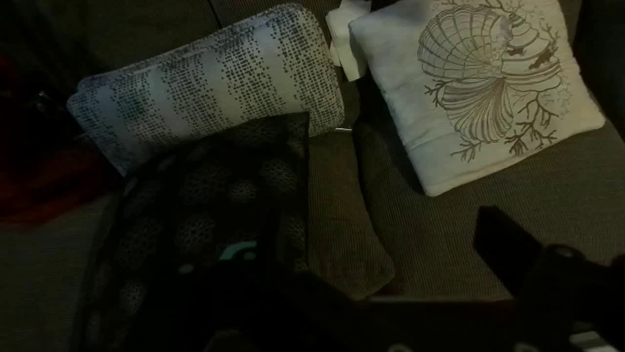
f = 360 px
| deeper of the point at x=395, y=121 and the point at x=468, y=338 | The point at x=395, y=121. |
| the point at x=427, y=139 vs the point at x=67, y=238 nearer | The point at x=427, y=139. |
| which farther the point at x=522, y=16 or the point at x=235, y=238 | The point at x=522, y=16. |
